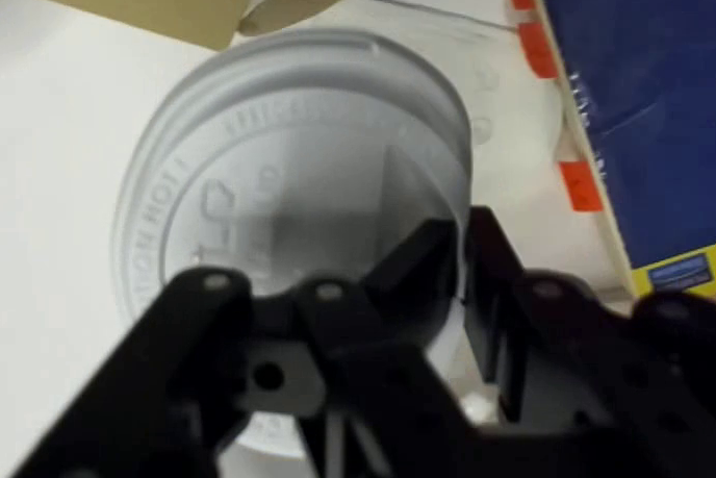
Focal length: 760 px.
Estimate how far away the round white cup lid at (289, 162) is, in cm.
17.1
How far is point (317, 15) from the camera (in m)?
0.351
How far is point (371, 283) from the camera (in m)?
0.135
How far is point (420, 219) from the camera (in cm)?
16.5
